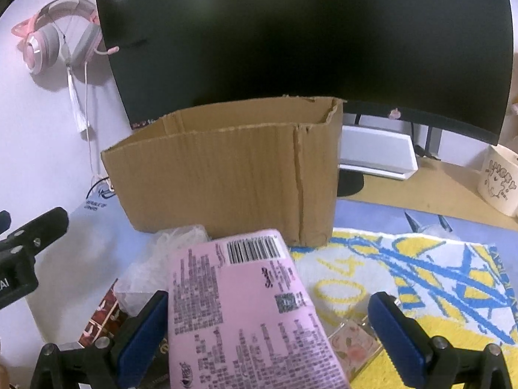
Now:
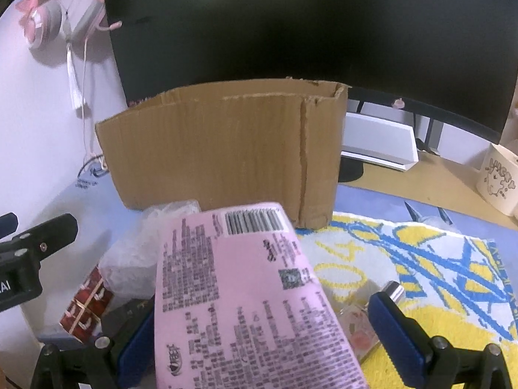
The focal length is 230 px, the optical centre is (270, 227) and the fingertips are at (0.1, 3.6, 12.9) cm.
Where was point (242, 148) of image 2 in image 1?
[241, 176]
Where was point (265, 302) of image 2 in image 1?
[263, 325]
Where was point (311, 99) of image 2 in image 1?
[302, 127]
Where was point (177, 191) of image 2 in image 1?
[183, 216]
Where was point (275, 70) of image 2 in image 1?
[273, 85]
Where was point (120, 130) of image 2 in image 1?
[125, 160]
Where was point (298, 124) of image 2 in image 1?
[292, 152]
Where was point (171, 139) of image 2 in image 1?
[174, 168]
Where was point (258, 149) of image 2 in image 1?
[256, 177]
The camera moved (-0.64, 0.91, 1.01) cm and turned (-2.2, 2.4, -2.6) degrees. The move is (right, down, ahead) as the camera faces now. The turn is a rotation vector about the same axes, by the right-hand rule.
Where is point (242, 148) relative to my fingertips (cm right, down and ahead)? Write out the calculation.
Same point in image 1: (241, 176)
Lens distortion: too large to triangulate
Estimated depth ≈ 14.2 cm
Right of the camera ≈ -1.8 cm
Down from the camera ≈ -5.1 cm
Offset = (right, down, depth) − fingertips = (-1.8, -5.1, 14.2) − (0.1, 3.6, 12.9) = (-1.9, -8.7, 1.3) cm
Would the fingertips close on that exact spot? no
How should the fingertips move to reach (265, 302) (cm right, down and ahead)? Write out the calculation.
Same point in image 1: (263, 325)
Lens distortion: small
Corrected for the turn = (263, 325) rotated by (2.2, -2.4, 2.6) degrees = (249, 314)
Parallax in x = 249 − 265 = -16 px
Pixels from centre = 249 − 270 = -21 px
Depth = (focal length × move right − pixels from centre × move ahead) / parallax = (230 × (-0.64) − (-21) × 1.01) / (-16) = (-147.2 − (-21.21)) / (-16) = -125.99 / (-16) = 7.9 cm
Right of the camera = (x − centre x) × depth / focal length = (265 − 270) × 7.9 / 230 = -0.2 cm
Down from the camera = (y − centre y) × depth / focal length = (302 − 227) × 7.9 / 230 = 2.6 cm
Offset = (right, down, depth) − fingertips = (-0.2, 2.6, 7.9) − (0.1, 3.6, 12.9) = (-0.3, -1.0, -5.0) cm
Would the fingertips close on that exact spot? no
